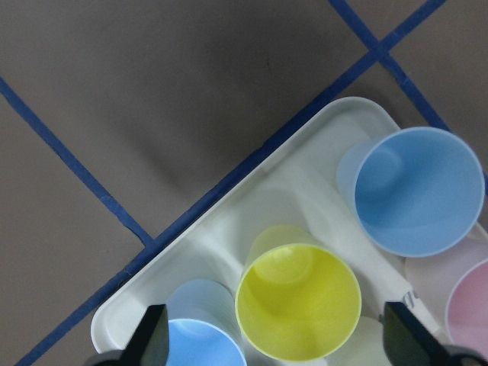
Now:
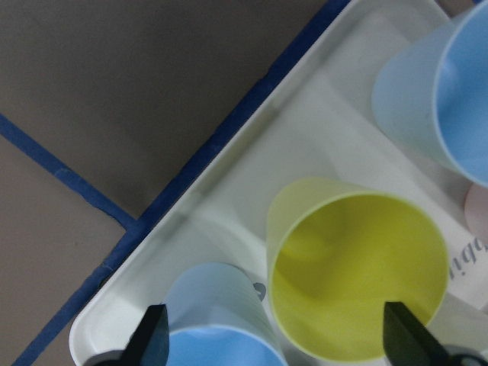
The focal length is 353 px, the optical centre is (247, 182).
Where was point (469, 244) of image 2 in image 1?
[408, 292]
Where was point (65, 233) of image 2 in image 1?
[100, 243]
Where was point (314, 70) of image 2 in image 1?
[296, 148]
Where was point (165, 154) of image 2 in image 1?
[181, 194]
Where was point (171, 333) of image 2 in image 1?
on the gripper
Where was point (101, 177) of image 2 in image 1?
[133, 205]
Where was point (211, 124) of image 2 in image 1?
[218, 177]
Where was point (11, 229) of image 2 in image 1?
[62, 235]
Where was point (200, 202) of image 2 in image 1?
[202, 233]
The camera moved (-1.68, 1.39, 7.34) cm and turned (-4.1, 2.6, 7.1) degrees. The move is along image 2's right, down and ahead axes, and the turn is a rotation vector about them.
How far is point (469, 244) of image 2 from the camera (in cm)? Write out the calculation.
Match in image 1: (408, 292)
Lens distortion: small
Without the rotation = (408, 292) rotated by (4.1, -2.6, -7.1) degrees = (397, 244)
Disparity in x = 397 − 469 = -72 px
Pixels from centre = 397 − 247 = 150 px
Depth = (focal length × move right − pixels from centre × move ahead) ÷ disparity = (353 × (-1.68) − 150 × 7.34) ÷ (-72) = (-593.04 − 1101) ÷ (-72) = -1694.04 ÷ (-72) = 23.5 cm
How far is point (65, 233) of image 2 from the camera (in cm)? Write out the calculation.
Match in image 1: (100, 243)
Lens distortion: small
Without the rotation = (100, 243) rotated by (4.1, -2.6, -7.1) degrees = (90, 237)
Disparity in x = 90 − 65 = 25 px
Pixels from centre = 90 − 247 = -157 px
Depth = (focal length × move right − pixels from centre × move ahead) ÷ disparity = (353 × (-1.68) − (-157) × 7.34) ÷ 25 = (-593.04 − (-1152.38)) ÷ 25 = 559.34 ÷ 25 = 22.4 cm
